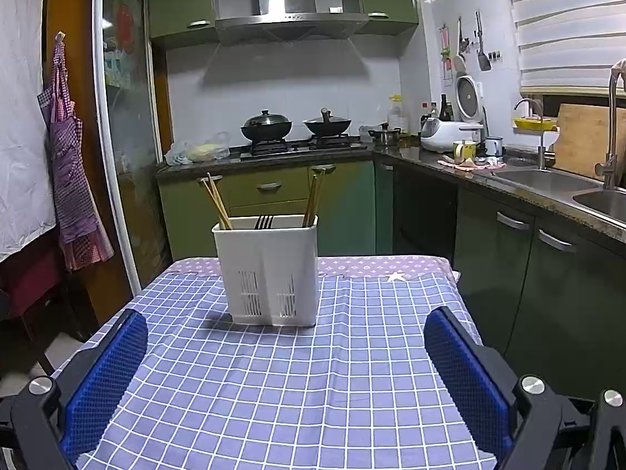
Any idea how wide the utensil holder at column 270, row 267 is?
Around 13.9 cm, I'd say.
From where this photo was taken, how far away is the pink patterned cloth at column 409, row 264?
It's 65.9 cm away.
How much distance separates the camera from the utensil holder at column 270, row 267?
Around 47.4 cm.
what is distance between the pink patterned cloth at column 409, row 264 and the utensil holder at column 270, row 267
I get 33.2 cm.
